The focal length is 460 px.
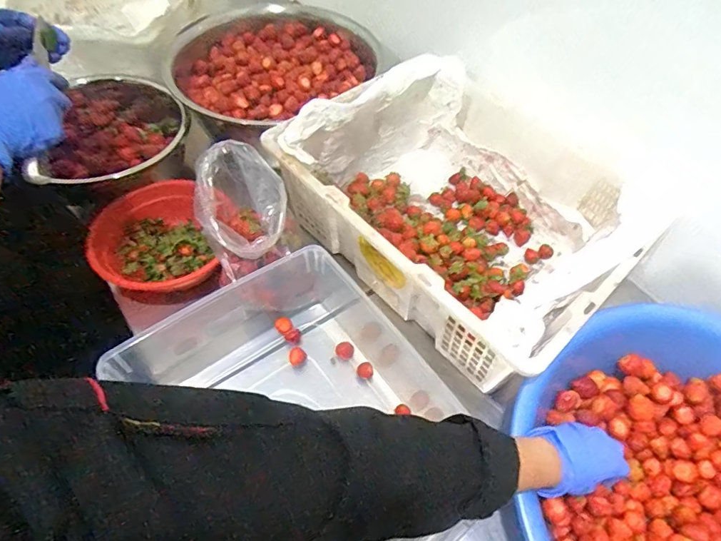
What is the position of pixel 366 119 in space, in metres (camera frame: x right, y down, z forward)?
(0.011, -0.232, 0.717)

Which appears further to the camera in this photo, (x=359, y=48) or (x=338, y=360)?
(x=359, y=48)

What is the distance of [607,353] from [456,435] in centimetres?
30.0

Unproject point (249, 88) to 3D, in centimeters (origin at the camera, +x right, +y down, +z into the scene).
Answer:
(-18.1, -30.2, 78.7)

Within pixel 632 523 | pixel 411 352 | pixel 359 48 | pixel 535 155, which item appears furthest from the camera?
pixel 359 48

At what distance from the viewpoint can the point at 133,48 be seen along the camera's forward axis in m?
0.800

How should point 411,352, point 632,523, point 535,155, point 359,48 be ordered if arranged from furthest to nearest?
point 359,48, point 535,155, point 411,352, point 632,523

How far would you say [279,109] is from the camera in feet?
2.557

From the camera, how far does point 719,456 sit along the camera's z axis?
1.651 feet

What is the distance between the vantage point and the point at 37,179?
20.61 inches

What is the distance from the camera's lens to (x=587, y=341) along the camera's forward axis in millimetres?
563

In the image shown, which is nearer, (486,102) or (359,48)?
(486,102)

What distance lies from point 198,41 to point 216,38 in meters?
0.034

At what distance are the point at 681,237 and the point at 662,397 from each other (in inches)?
10.09

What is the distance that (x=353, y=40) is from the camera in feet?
2.904

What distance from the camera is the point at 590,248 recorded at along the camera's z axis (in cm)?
58.0

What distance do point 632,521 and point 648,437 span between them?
104mm

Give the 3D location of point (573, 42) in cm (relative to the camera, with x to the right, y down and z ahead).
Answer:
(32.8, -34.9, 68.9)

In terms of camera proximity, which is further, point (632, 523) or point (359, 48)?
point (359, 48)

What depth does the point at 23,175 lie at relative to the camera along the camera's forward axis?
507 mm

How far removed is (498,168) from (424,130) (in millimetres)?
157

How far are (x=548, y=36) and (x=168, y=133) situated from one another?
65.9 cm

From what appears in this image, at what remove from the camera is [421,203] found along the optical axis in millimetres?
791
